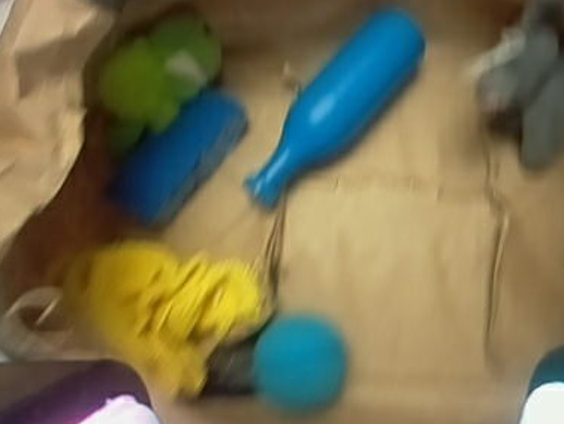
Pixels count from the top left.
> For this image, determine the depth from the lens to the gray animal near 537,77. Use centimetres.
about 20 cm
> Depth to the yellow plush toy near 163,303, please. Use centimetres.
about 21 cm
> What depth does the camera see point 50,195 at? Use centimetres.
about 15 cm
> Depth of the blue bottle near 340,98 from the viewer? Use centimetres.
about 23 cm
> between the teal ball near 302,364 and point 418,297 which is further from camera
point 418,297
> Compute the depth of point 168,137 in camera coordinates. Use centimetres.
about 24 cm
